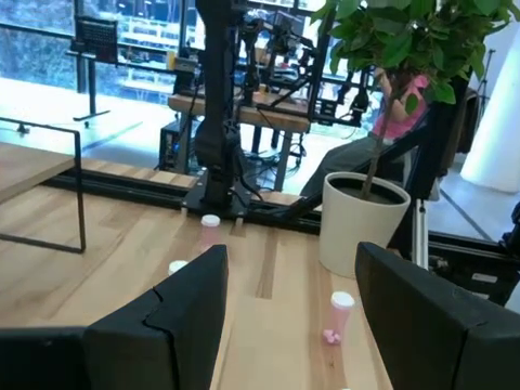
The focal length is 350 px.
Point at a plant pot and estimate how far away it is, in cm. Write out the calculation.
Pixel: (358, 220)
Opposite edges: (322, 217), (392, 235)
Apparent span = √((392 − 322)² + (235 − 217)²) = 72 px
Physical span ≈ 10.9 cm
Depth = focal length × physical span / apparent span = 350 × 10.9 / 72 = 53.0 cm
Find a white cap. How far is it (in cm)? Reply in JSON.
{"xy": [210, 220], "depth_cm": 53.8}
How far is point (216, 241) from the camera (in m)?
0.567
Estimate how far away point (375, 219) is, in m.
0.506
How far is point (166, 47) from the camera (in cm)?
390.6
